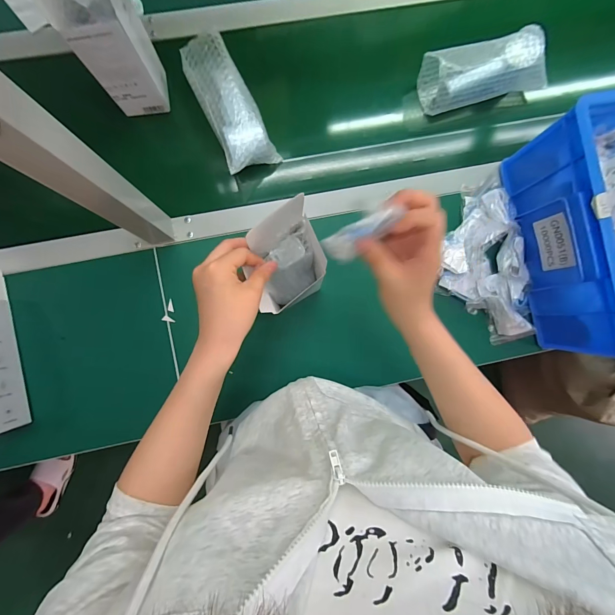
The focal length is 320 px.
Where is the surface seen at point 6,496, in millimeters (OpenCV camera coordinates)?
(-1063, 668, 1135)

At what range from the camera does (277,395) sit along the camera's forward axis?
0.356 meters

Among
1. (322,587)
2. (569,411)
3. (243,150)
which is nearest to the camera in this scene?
(322,587)

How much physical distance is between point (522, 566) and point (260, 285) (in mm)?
268

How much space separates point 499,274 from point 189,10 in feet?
2.245

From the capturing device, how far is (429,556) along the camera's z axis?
0.171 m

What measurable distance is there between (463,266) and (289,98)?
27.62 inches

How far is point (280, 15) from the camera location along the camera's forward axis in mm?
582

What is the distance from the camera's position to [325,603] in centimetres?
15.9

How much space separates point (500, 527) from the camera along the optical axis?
0.177 meters

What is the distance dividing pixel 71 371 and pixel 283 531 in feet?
1.612

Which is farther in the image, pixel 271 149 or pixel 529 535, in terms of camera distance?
pixel 271 149

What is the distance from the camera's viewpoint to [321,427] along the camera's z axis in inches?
11.25

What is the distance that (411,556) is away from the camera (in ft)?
0.569

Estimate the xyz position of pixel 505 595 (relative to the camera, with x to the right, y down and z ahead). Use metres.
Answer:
(0.096, 0.139, 0.155)

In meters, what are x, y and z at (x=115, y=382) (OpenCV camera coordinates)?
(-0.333, 0.129, 0.554)

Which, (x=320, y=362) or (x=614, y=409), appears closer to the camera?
(x=320, y=362)

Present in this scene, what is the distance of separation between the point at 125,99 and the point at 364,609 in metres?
0.658

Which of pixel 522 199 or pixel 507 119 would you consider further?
pixel 507 119

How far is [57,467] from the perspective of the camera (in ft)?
3.734

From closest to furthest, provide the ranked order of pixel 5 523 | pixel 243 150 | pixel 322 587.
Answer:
pixel 322 587 → pixel 243 150 → pixel 5 523

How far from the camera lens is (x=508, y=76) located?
1.655 feet

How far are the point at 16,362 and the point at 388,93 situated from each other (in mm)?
1070
